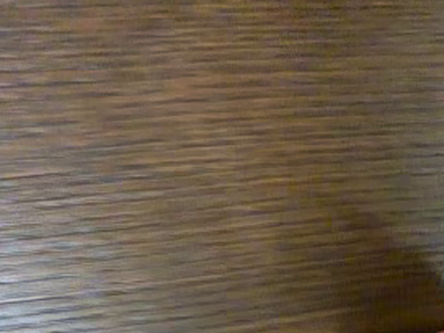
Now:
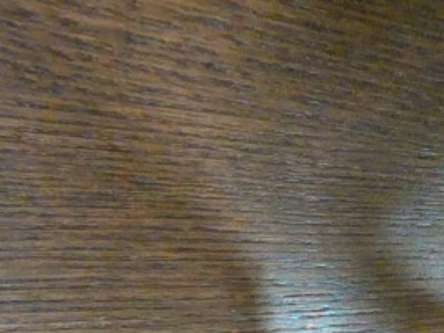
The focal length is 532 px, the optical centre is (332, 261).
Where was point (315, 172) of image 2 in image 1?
out of view
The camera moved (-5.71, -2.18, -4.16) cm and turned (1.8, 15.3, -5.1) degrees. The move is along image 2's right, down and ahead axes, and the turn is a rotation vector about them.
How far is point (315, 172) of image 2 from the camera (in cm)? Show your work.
Match in image 1: out of view, so can't triangulate
Estimated depth ≈ 9.7 cm
